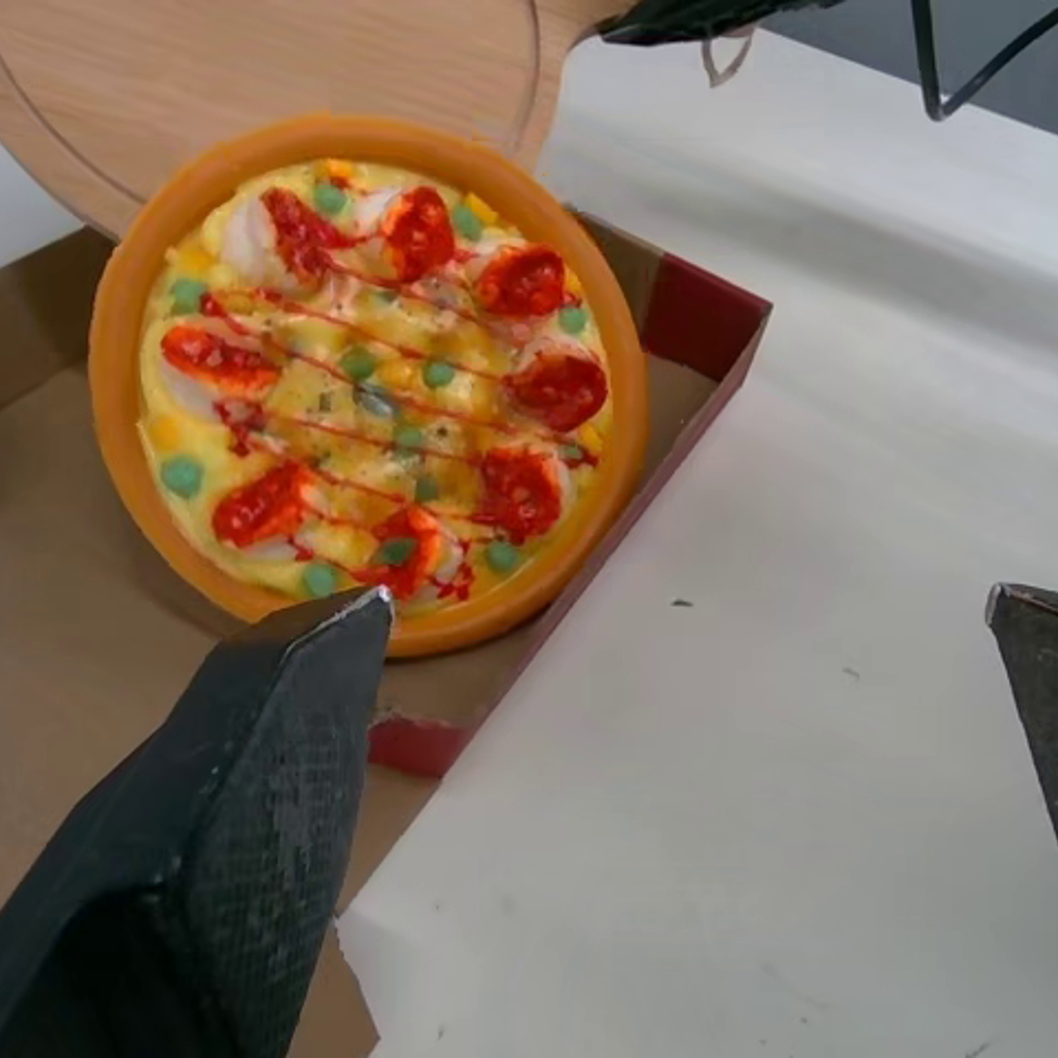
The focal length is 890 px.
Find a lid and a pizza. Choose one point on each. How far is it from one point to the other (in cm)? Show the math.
Lid: pixel (100, 93), depth ≈ 26.2 cm
Pizza: pixel (375, 386), depth ≈ 25.9 cm
Offset in the image plane ≈ 12.0 cm
Depth offset = 26.2 − 25.9 = 0.3 cm
Straight-line distance = √(offset in the image plane² + depth offset²) = √(12.0² + 0.3²) = 12.0 cm
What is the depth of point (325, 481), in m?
0.253
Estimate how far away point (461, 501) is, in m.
0.266
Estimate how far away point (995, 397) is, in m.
0.391
